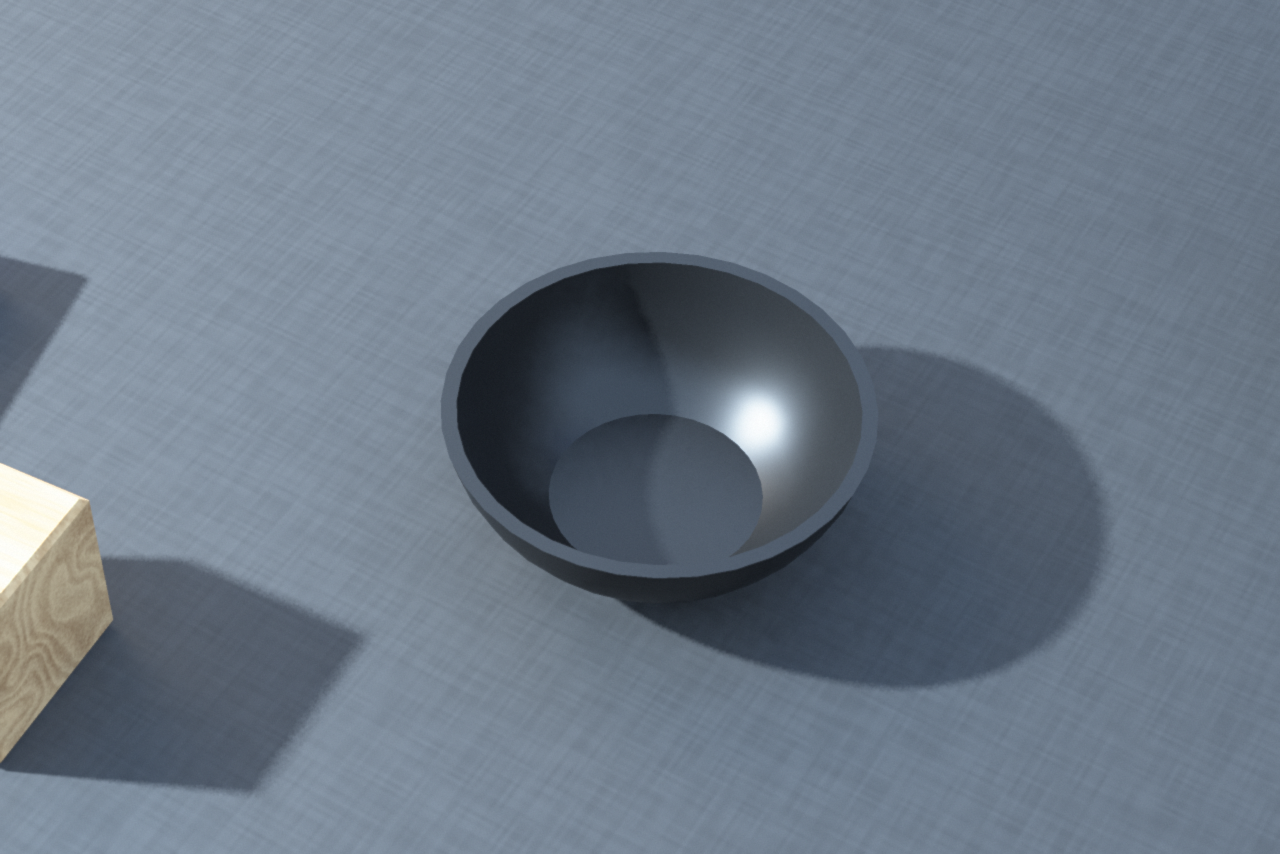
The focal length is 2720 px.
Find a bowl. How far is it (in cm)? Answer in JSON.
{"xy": [658, 424], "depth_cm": 54.9}
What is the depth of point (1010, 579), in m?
0.53
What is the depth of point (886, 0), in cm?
64.5
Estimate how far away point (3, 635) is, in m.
0.48
